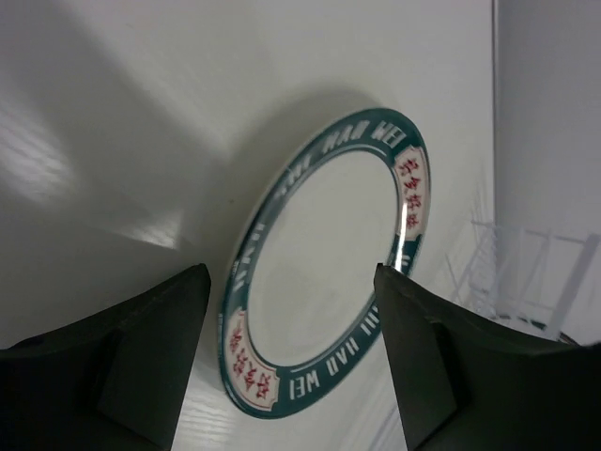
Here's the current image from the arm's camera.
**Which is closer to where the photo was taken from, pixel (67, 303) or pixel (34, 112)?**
Pixel (34, 112).

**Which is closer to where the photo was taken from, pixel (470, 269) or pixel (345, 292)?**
Pixel (345, 292).

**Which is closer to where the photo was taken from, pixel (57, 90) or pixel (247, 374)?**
Pixel (57, 90).

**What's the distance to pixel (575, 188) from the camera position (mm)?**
Approximately 469 millimeters.

